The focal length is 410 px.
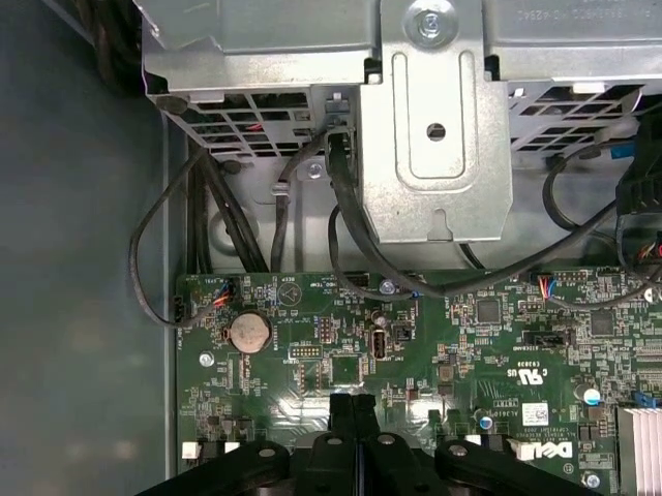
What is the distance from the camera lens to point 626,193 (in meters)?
0.162

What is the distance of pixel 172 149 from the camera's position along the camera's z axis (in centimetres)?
21.4

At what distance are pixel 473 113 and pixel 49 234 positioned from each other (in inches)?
5.46

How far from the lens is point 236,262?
0.758ft

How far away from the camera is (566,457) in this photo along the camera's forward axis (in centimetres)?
20.6

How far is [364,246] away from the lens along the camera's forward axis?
15.0 centimetres

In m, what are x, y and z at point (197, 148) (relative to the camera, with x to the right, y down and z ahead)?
(-0.066, -0.052, 0.204)

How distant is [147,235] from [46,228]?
0.067m

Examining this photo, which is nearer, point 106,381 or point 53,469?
point 53,469

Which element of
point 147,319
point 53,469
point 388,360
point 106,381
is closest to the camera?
point 53,469

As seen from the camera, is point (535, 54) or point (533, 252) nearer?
point (535, 54)

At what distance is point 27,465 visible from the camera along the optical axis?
0.375 ft

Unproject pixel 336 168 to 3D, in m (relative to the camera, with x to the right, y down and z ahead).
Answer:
(0.003, -0.030, 0.148)

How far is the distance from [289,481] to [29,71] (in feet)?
0.444

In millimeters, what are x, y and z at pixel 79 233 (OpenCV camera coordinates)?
(-85, -7, 140)

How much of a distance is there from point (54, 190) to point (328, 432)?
112 mm

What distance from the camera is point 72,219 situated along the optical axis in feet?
0.448

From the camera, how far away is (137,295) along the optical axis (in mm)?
175

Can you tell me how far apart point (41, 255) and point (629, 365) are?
260mm

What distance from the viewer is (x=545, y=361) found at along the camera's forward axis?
208 mm

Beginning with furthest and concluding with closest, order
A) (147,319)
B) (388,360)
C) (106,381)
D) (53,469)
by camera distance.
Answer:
1. (388,360)
2. (147,319)
3. (106,381)
4. (53,469)

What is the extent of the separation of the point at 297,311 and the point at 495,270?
10.4 centimetres

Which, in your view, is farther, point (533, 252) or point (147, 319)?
point (533, 252)
